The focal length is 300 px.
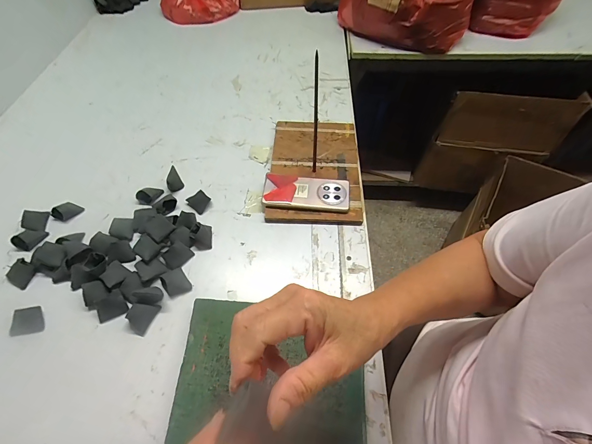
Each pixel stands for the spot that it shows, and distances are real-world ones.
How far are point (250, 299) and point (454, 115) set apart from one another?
3.145 ft

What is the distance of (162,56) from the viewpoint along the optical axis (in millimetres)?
879

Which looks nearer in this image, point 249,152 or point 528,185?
point 249,152

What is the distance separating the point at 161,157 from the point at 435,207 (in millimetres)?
1294

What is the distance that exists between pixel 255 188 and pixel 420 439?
18.18 inches

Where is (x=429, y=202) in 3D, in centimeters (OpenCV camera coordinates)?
(65.6, -9.6, 145.7)

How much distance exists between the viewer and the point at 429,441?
12.77 inches

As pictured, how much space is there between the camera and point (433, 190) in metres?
1.370

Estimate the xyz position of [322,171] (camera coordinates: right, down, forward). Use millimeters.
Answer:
(54, -102, 599)

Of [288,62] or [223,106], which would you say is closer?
[223,106]

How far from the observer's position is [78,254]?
1.574 feet

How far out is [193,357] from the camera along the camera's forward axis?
1.294 ft

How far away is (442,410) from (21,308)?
23.95 inches

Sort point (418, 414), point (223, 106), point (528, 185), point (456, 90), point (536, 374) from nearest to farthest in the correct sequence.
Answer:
point (536, 374) → point (418, 414) → point (223, 106) → point (456, 90) → point (528, 185)

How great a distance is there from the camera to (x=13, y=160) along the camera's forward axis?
65.4 cm

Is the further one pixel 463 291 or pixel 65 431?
pixel 65 431

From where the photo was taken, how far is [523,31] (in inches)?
34.65

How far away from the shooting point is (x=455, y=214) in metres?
1.465

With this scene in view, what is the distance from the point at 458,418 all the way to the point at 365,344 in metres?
0.169

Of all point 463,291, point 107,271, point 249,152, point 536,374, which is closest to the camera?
point 536,374

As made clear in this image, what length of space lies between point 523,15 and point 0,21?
151.3 cm

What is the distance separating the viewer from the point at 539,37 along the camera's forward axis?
87.9 cm

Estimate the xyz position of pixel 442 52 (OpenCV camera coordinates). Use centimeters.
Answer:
(41.7, -48.2, 84.0)
